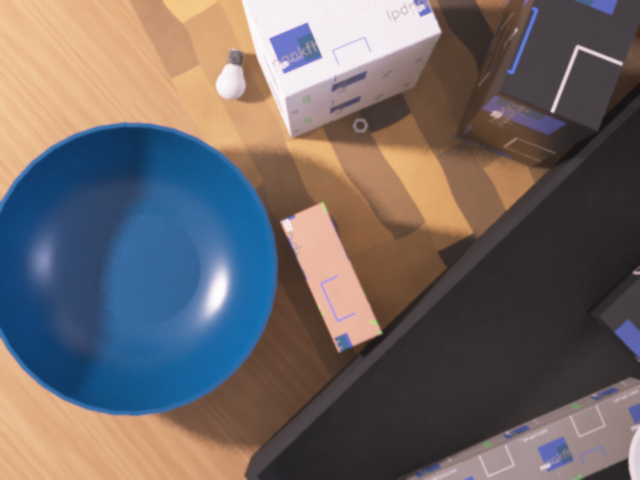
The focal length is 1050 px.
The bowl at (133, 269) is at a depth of 75.8 cm.
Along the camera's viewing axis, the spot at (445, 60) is 76.8 cm out.
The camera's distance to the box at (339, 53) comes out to 59.6 cm.
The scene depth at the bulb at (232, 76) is 74.7 cm.
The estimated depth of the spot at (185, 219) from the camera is 75.8 cm.
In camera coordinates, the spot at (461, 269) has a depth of 68.7 cm.
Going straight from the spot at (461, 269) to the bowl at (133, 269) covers 23.7 cm.
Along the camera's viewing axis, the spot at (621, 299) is 71.7 cm out.
